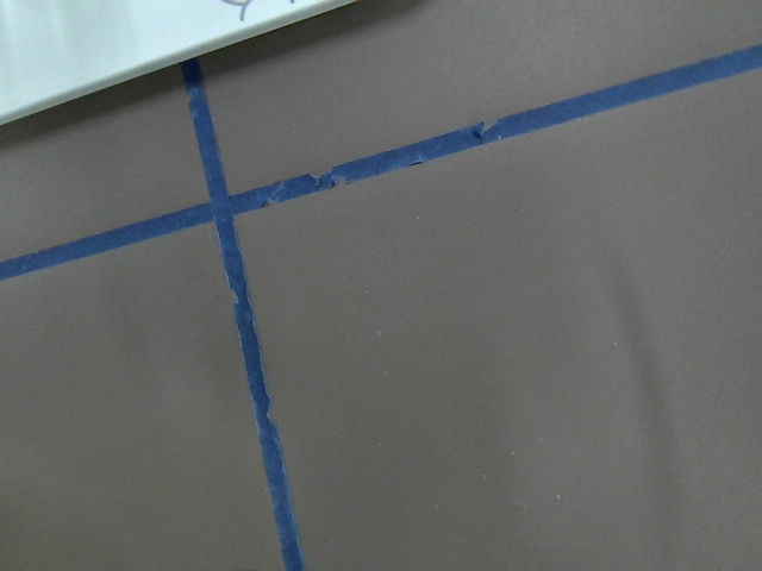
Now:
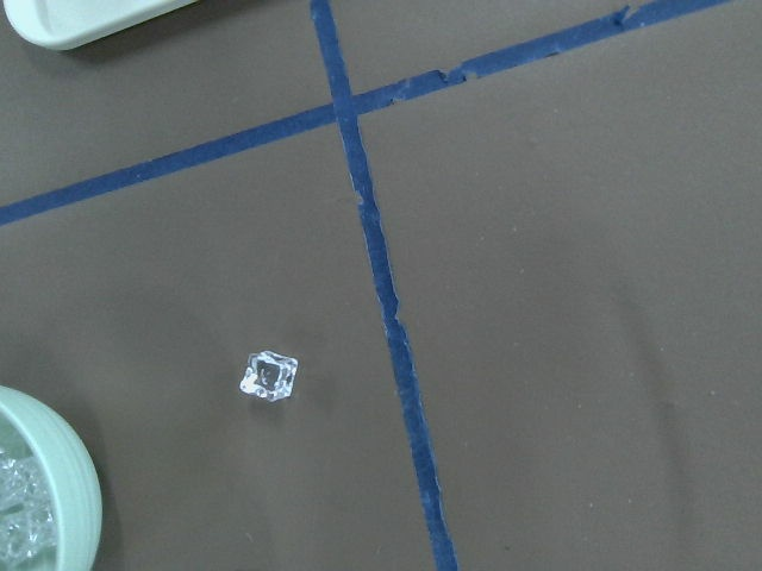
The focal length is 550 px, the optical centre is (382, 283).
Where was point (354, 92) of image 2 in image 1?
[230, 192]
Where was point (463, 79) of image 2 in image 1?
[333, 184]
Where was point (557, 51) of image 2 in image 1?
[421, 161]
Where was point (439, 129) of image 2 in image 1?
[310, 231]
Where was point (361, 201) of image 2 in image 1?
[236, 300]
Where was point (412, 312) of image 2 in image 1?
[283, 410]
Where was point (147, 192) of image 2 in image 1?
[32, 283]
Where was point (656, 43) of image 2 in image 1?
[512, 156]
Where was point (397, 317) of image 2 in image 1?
[268, 415]
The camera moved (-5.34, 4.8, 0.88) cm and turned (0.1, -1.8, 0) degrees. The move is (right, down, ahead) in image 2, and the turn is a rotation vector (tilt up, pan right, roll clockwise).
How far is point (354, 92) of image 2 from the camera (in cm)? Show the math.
Match in image 1: (230, 192)
Lens distortion: small
With the camera's turn undone = (230, 192) rotated by (-0.1, 1.8, 0) degrees = (248, 194)
Disparity in x = 248 − 354 = -106 px
Pixels from centre = 248 − 382 = -134 px
Depth = (focal length × move right − pixels from centre × move ahead) ÷ disparity = (550 × (-5.34) − (-134) × 0.88) ÷ (-106) = (-2937 − (-117.92)) ÷ (-106) = -2819.08 ÷ (-106) = 26.6 cm
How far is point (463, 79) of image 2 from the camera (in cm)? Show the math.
Match in image 1: (333, 184)
Lens distortion: small
With the camera's turn undone = (333, 184) rotated by (-0.1, 1.8, 0) degrees = (350, 185)
Disparity in x = 350 − 463 = -113 px
Pixels from centre = 350 − 382 = -32 px
Depth = (focal length × move right − pixels from centre × move ahead) ÷ disparity = (550 × (-5.34) − (-32) × 0.88) ÷ (-113) = (-2937 − (-28.16)) ÷ (-113) = -2908.84 ÷ (-113) = 25.7 cm
